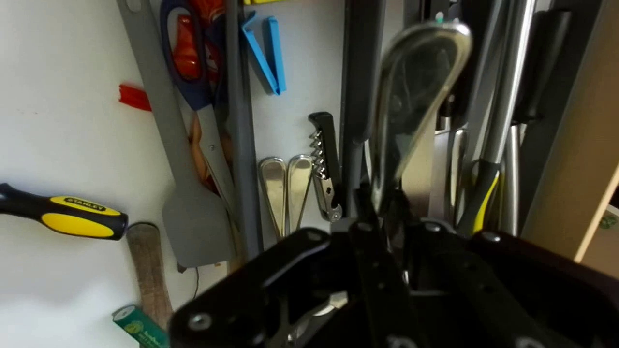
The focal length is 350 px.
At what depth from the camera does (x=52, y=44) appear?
239 millimetres

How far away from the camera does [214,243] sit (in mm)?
337

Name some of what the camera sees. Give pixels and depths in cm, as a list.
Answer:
- corkscrew [326, 165]: 33.3 cm
- dark divided tray [355, 72]: 29.4 cm

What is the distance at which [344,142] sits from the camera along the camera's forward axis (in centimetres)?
33.1

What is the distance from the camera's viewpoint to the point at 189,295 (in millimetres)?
375

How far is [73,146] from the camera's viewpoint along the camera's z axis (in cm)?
27.3

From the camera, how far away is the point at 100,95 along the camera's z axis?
0.262 meters

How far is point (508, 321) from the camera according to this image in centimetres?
7.5

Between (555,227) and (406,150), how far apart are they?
0.376m

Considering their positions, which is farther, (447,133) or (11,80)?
(447,133)

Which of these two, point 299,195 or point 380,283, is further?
point 299,195

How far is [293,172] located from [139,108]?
0.449ft

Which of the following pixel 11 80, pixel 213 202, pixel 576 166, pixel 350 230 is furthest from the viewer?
pixel 576 166

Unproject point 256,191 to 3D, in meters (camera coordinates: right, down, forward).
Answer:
(-0.051, 0.015, 0.327)

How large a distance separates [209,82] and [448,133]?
0.235 meters

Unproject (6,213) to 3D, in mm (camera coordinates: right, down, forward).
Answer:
(-229, 29, 267)

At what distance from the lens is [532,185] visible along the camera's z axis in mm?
409

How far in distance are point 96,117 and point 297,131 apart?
156 mm
